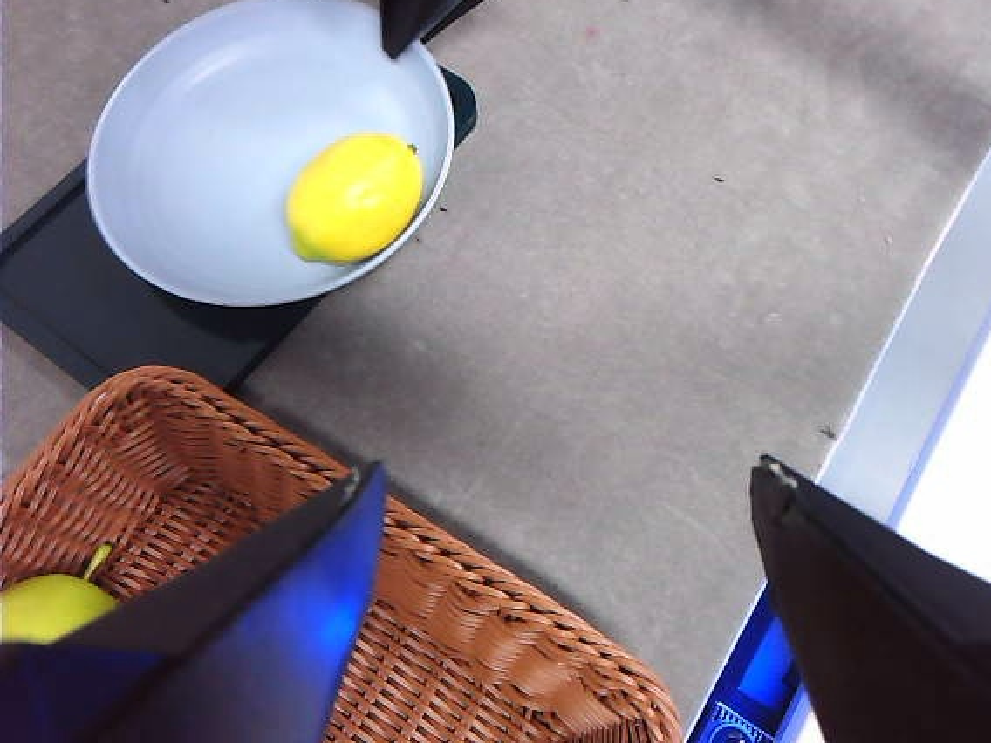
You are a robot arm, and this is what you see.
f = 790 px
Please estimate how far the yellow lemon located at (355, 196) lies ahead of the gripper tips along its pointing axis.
Measured along the approach axis, the fingertips are short of the yellow lemon located at (355, 196) by 0.289 m.
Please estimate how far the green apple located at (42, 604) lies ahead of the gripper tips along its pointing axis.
Measured along the approach axis, the fingertips are short of the green apple located at (42, 604) by 0.136 m.
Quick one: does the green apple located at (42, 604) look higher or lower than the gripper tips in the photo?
In the photo, the green apple located at (42, 604) appears lower than the gripper tips.
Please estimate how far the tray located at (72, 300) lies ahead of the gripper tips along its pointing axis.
Measured along the approach axis, the fingertips are short of the tray located at (72, 300) by 0.296 m.
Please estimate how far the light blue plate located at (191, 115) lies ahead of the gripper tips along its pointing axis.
Measured along the approach axis, the fingertips are short of the light blue plate located at (191, 115) by 0.378 m.
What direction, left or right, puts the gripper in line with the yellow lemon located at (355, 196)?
With respect to the fingers, the yellow lemon located at (355, 196) is located on the left.
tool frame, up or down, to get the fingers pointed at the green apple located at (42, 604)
To aim directly at the green apple located at (42, 604), the end effector must shift, in its own frame, down.
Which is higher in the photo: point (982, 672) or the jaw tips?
The jaw tips are higher in the photo.
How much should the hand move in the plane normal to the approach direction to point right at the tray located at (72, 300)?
The in-plane displacement from the gripper axis to the tray located at (72, 300) amounts to 0.272 m left and 0.067 m down.
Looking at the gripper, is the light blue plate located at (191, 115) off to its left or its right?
The light blue plate located at (191, 115) lies to the gripper's left.
